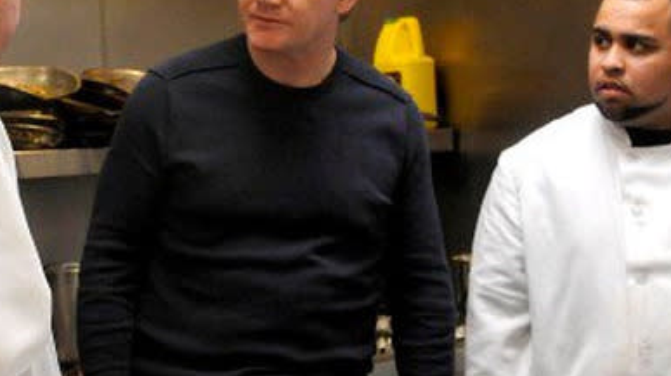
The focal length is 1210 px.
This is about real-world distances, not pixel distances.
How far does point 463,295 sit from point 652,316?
1033mm

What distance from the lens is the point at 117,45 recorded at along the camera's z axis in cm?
311

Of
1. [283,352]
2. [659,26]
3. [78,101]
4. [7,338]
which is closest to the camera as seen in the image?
[7,338]

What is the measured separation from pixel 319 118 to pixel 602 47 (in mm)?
605

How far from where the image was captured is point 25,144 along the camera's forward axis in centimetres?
251

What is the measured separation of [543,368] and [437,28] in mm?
1373

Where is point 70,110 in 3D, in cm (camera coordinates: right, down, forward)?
(-58, -17, 260)

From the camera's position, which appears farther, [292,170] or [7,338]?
[292,170]

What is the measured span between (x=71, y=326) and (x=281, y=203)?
96 centimetres

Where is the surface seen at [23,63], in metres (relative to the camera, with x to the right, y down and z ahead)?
(-0.78, -0.31, 2.96)

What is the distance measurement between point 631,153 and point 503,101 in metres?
0.95

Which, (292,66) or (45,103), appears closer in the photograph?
(292,66)

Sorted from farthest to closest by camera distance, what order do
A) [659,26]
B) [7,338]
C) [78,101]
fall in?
1. [78,101]
2. [659,26]
3. [7,338]

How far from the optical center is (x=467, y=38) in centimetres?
325

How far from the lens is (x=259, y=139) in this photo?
73.7 inches

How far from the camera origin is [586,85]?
2929 millimetres

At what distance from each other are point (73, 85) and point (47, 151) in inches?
10.4

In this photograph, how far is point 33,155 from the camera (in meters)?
2.47

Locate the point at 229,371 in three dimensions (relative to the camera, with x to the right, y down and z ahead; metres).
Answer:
(-0.16, 0.27, 1.80)

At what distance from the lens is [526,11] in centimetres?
309

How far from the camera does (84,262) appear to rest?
6.10 ft

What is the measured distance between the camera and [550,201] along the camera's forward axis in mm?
2220

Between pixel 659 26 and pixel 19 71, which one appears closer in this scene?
pixel 659 26
